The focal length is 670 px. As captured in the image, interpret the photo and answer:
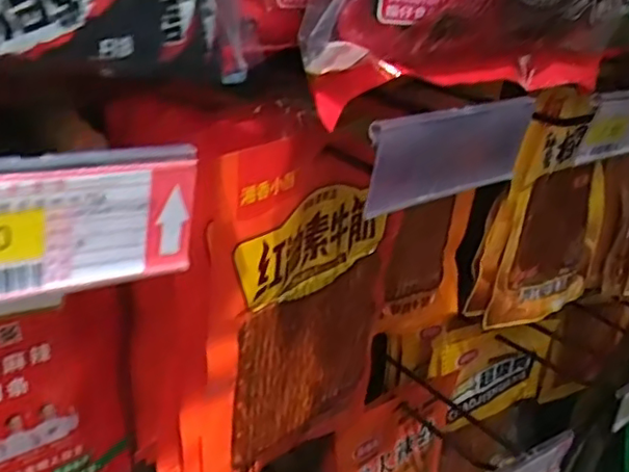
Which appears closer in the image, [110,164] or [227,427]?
[110,164]

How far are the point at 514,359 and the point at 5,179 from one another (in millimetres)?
693

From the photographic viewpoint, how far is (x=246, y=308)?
36.0 centimetres

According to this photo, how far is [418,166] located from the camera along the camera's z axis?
29.4cm

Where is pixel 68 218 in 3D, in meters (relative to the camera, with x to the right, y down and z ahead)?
(-0.072, -0.005, 0.196)

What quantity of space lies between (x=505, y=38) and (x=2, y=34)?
20.9cm

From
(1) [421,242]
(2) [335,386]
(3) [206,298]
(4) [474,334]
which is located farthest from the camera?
(4) [474,334]

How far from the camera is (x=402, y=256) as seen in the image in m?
0.612

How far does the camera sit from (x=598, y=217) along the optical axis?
0.717 metres

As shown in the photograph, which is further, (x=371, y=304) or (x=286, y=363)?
(x=371, y=304)

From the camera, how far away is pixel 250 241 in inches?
13.56

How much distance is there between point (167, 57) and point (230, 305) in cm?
17.3

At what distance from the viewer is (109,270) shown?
213mm

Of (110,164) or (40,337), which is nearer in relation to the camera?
(110,164)

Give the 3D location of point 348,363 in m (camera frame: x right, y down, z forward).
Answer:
(0.024, 0.091, 0.475)

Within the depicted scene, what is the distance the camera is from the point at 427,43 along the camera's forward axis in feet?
0.912

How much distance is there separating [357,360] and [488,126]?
0.233m

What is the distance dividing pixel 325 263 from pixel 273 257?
0.058 metres

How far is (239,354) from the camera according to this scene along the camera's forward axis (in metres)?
0.375

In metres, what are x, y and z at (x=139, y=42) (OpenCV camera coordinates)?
(-0.052, -0.058, 0.199)

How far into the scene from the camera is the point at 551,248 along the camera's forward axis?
72.9 cm

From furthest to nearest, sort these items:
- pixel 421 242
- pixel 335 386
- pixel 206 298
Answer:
1. pixel 421 242
2. pixel 335 386
3. pixel 206 298

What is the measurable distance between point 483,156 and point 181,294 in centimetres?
17.5
